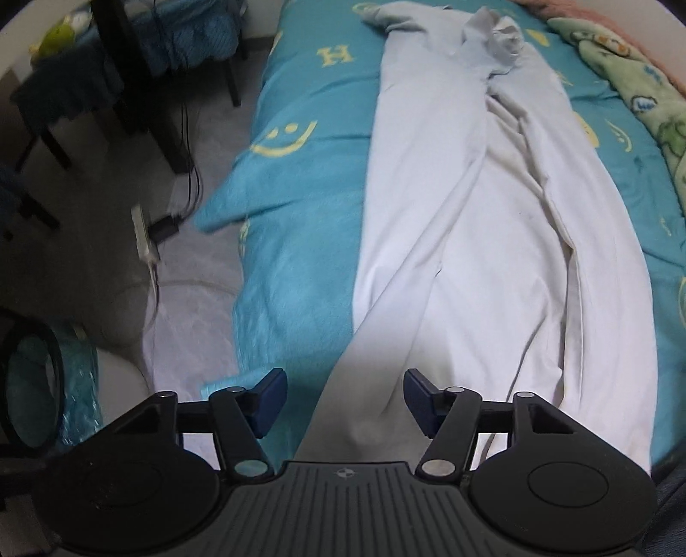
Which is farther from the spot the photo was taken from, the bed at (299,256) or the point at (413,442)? The bed at (299,256).
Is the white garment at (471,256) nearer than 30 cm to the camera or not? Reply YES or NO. YES.
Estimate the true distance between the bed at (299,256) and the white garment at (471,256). 12.3 cm.
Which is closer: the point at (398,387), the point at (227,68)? The point at (398,387).
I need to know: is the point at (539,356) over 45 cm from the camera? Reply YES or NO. NO.
